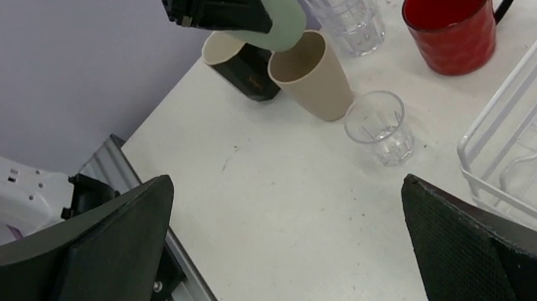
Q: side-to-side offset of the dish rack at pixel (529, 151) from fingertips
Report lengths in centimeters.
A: 23.1 right
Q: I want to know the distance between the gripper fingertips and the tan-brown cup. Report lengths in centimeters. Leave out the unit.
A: 31.0
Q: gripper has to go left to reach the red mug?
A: no
